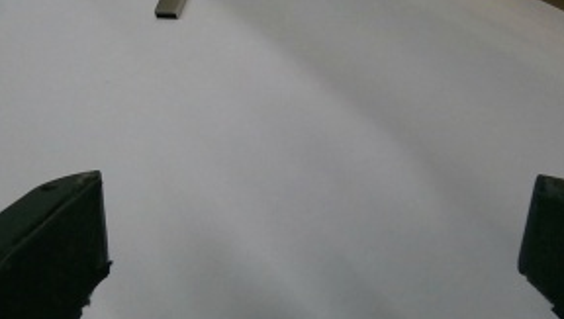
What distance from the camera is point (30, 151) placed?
0.175 meters

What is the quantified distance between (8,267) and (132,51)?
0.549 ft

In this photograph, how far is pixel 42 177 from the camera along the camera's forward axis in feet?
0.549

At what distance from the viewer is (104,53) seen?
0.679ft

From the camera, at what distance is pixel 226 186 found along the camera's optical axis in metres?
0.160

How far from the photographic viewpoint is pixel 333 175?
0.161 metres

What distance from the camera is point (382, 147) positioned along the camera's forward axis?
0.549 feet

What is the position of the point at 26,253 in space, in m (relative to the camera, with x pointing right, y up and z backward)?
(-0.038, -0.014, -0.061)

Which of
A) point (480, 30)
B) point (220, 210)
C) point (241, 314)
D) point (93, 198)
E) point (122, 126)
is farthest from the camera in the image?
point (480, 30)

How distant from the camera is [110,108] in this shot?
18.6cm

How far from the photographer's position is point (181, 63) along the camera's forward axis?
0.655 feet

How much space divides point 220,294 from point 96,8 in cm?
17.5

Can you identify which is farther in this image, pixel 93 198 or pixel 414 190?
pixel 414 190

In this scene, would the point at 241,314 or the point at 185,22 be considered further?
the point at 185,22

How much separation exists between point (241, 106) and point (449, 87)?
8.9 cm

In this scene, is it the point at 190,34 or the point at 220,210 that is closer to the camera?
the point at 220,210

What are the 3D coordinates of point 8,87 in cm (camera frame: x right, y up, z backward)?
(-13.0, 3.5, -19.8)

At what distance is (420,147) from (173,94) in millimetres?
107

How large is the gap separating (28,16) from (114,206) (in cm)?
14.1

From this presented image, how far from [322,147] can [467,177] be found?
2.14 inches

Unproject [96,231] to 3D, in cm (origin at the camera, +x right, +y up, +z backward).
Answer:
(-3.5, -1.4, -8.1)

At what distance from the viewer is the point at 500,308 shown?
0.132 metres

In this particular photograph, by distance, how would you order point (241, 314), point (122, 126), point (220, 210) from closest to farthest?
point (241, 314)
point (220, 210)
point (122, 126)
